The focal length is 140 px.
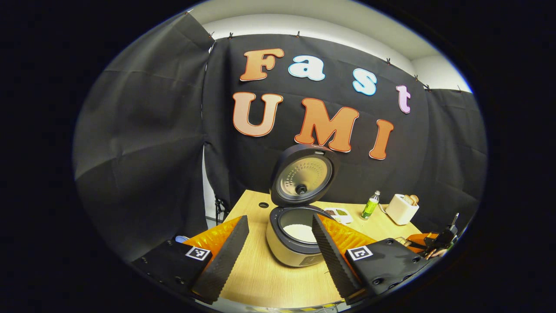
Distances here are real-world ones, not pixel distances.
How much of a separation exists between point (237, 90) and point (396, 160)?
1.240 metres

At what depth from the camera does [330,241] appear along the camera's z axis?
8.7cm

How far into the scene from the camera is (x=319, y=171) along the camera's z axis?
0.455 m

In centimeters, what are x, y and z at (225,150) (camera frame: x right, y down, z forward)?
(-38.8, -7.6, 98.1)

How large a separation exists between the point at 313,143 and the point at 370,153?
399mm

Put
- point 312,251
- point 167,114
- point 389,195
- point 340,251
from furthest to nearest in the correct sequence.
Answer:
point 389,195 > point 167,114 > point 312,251 > point 340,251

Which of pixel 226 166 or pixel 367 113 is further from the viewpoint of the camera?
pixel 226 166

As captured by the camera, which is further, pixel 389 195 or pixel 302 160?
pixel 389 195

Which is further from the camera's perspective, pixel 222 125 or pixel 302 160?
pixel 222 125

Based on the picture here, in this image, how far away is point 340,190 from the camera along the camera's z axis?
83.8 cm

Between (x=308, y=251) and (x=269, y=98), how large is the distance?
2.801 ft

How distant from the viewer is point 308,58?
65.7 cm

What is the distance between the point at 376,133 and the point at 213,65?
126.8 cm

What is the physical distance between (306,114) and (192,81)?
77.1 centimetres

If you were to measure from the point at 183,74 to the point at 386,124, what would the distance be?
4.380 feet

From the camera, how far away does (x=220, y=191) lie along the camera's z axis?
106.1 cm

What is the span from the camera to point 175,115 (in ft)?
1.902

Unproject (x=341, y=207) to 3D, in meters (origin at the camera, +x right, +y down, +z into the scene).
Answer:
(0.412, 0.351, 0.782)

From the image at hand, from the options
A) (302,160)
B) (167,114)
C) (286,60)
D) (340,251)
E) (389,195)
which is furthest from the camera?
(389,195)

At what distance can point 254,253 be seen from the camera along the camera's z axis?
381 millimetres

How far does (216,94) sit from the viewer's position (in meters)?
0.813

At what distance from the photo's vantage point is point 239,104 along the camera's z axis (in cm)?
81.2

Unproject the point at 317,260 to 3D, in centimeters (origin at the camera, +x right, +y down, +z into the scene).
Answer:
(11.3, 32.2, 28.2)
